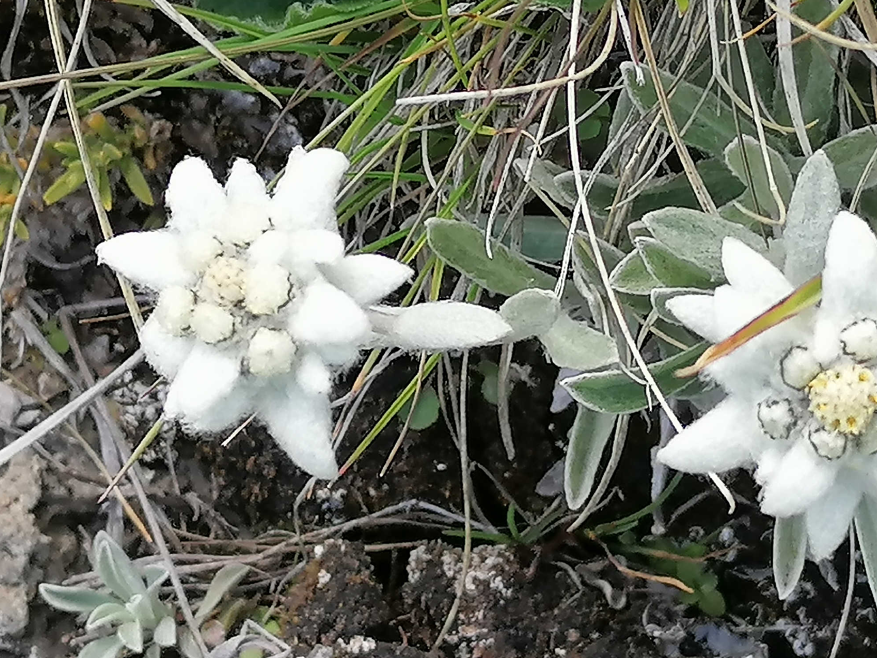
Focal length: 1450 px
Q: Please work out how wide the white furry petal at 440,326 is. I need it in cm. Digits only.
A: 0.7
Q: Depth to the white furry petal at 440,326, please. I need it in cm. Digits only.
A: 19.2
